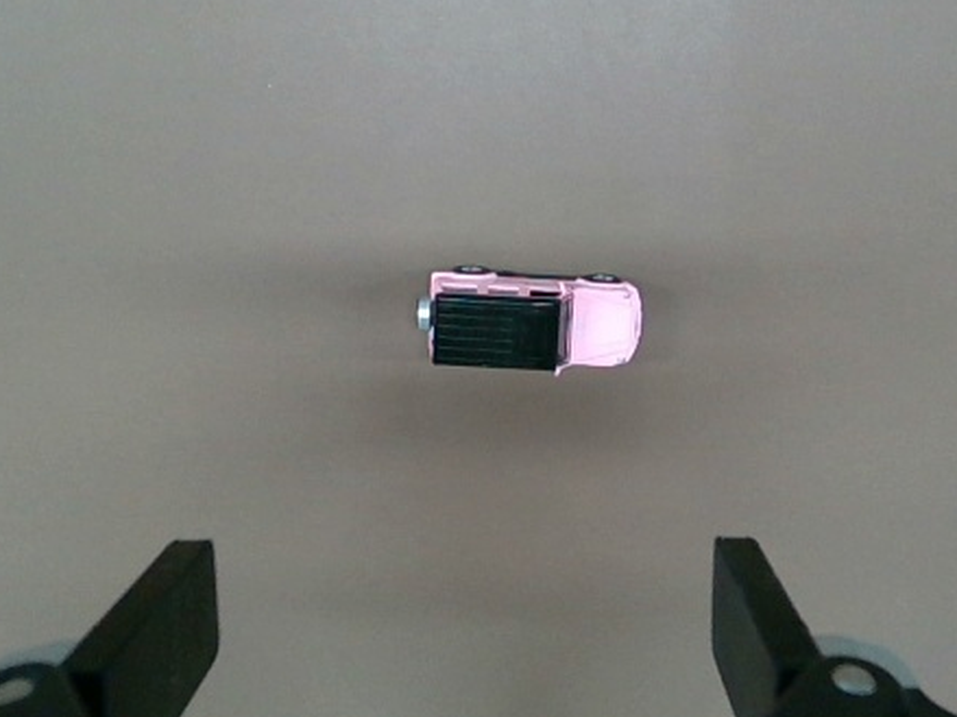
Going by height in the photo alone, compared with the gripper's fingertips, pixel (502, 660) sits lower.
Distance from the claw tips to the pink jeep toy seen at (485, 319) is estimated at 30 centimeters.
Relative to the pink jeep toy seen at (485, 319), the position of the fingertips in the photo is lower.
